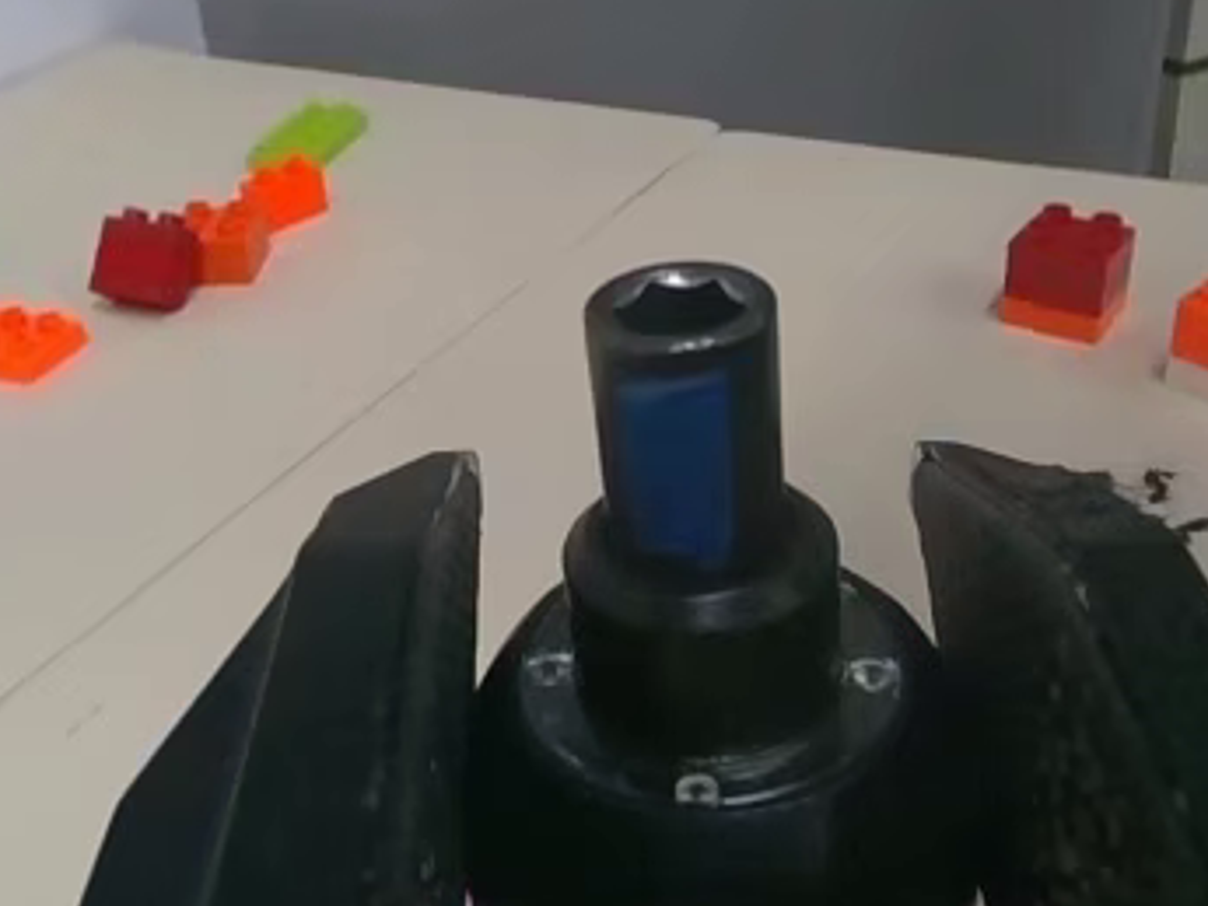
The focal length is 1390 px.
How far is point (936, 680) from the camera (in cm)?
8.1
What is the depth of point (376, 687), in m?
0.07
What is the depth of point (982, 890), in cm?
8.1
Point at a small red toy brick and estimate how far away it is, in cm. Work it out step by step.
Location: (145, 260)
Opposite edges: (97, 255), (198, 265)
Size in the image = √((198 − 97)² + (265 − 255)²) = 101 px
Actual size ≈ 3.4 cm
Depth = focal length × actual size / size in the image = 1390 × 3.4 / 101 = 46.8 cm
